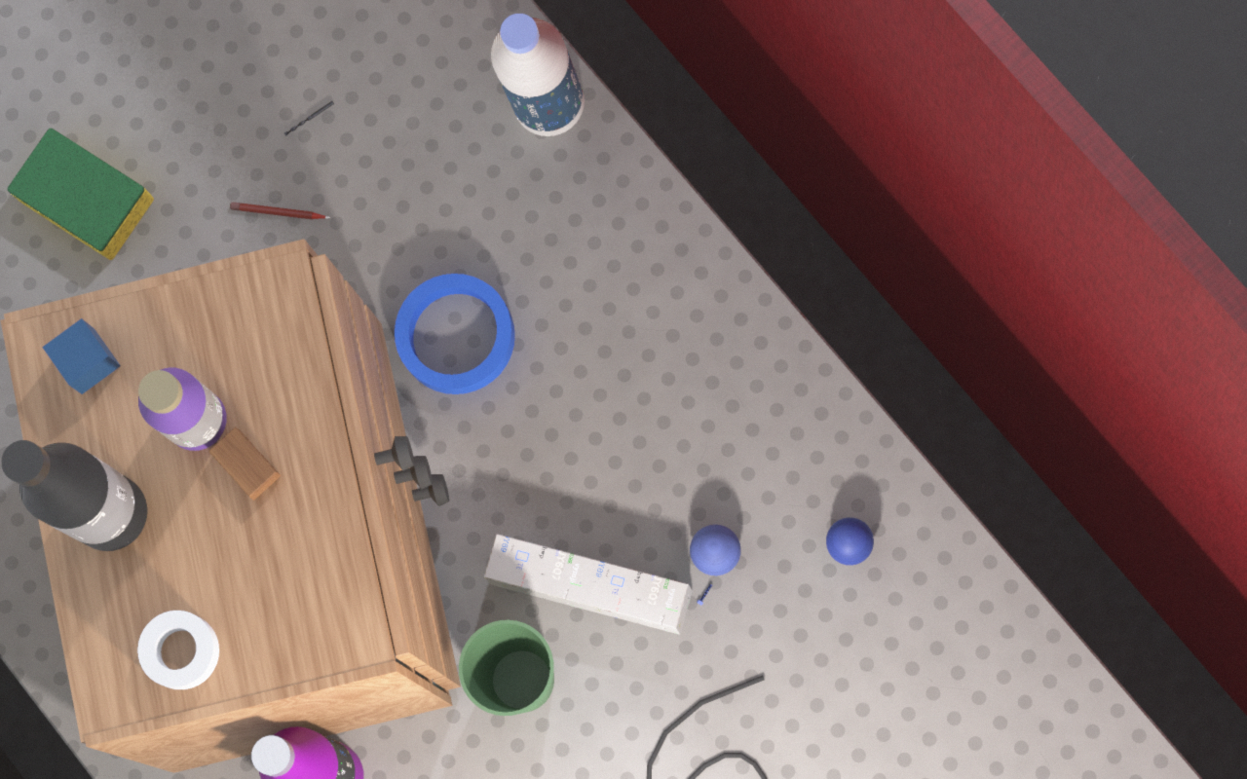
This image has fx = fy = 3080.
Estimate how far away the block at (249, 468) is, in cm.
241.7
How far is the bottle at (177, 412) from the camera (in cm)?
227.4
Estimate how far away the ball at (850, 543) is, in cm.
250.2
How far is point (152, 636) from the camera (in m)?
2.320
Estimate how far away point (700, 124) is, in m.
3.304
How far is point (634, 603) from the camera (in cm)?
253.9
